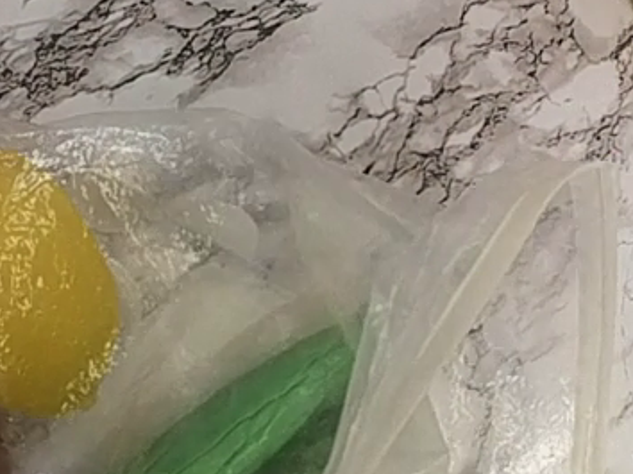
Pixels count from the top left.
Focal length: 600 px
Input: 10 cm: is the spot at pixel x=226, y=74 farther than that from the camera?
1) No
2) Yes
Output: 2) Yes
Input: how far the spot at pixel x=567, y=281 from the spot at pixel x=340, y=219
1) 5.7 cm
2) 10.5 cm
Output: 2) 10.5 cm
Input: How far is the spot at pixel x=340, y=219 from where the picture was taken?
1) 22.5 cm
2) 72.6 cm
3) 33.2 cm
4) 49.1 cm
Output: 1) 22.5 cm
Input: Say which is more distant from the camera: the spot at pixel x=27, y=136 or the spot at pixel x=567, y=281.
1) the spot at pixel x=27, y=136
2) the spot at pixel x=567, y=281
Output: 2) the spot at pixel x=567, y=281
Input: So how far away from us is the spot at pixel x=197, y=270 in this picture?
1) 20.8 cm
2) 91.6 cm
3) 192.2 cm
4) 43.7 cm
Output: 1) 20.8 cm
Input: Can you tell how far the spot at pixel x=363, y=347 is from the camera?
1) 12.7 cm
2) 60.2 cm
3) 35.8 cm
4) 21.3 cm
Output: 4) 21.3 cm
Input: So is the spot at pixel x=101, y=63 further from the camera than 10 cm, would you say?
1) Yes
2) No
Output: 1) Yes
